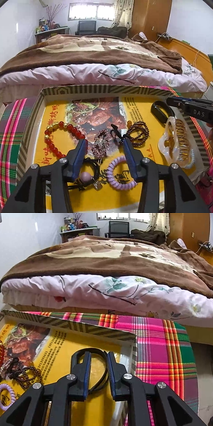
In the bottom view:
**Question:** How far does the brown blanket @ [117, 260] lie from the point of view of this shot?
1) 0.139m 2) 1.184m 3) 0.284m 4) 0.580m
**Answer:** 4

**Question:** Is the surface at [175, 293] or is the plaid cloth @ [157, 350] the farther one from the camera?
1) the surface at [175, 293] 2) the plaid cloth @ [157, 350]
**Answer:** 1

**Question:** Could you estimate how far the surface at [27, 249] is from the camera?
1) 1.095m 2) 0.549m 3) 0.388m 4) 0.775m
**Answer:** 1

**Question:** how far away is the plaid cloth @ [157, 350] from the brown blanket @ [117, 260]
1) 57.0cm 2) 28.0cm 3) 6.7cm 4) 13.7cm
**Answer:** 1

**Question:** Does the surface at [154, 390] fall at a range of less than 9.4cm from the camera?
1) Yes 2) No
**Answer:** 1

